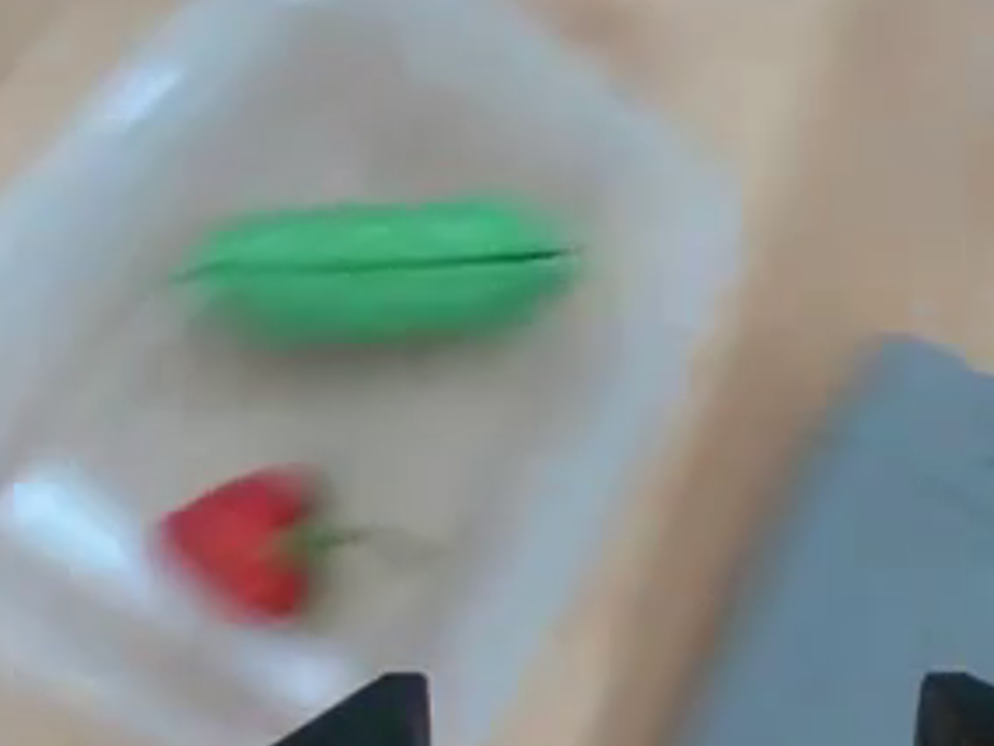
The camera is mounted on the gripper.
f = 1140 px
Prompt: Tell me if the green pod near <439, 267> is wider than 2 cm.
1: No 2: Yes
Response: 2

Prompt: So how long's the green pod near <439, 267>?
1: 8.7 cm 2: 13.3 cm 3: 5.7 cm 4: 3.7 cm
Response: 1

